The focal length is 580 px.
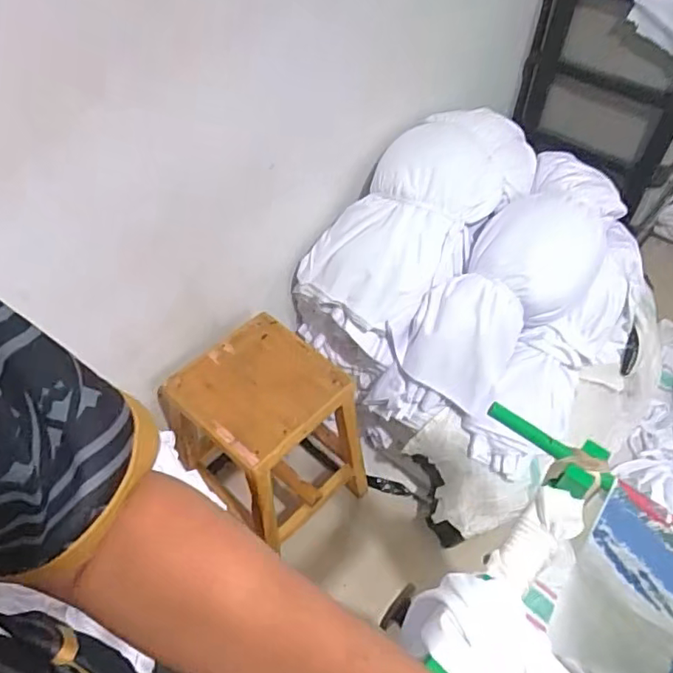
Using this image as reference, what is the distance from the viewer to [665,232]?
212.0 centimetres

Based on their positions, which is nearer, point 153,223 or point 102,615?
point 102,615

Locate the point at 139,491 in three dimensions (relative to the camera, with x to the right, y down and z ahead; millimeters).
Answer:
(-114, 90, 334)

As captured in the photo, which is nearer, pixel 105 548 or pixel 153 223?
pixel 105 548

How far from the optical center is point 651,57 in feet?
4.860

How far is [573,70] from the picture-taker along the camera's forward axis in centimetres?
164.6

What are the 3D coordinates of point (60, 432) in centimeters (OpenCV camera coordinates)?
(-13.8, 4.8, 28.7)

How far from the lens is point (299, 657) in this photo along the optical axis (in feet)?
0.939

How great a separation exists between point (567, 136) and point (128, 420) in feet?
5.872

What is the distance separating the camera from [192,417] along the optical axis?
1.119m

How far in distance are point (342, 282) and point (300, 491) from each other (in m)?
0.496

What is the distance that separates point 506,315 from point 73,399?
3.424ft

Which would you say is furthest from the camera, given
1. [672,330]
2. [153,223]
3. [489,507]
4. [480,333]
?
[672,330]

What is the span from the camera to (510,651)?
602 mm

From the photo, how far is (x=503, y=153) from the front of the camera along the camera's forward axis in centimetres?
134.1

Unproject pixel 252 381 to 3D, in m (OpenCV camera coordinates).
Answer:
(-0.174, 0.092, 1.190)

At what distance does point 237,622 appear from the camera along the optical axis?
29.8 centimetres

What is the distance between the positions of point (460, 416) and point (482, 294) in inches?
11.21

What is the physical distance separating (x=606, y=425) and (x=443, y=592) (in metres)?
1.040

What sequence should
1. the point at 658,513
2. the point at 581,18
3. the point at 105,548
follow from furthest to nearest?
the point at 581,18, the point at 658,513, the point at 105,548

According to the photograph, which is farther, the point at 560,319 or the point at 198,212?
the point at 560,319

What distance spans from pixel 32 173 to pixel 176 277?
0.996ft

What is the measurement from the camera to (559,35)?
1.599 metres
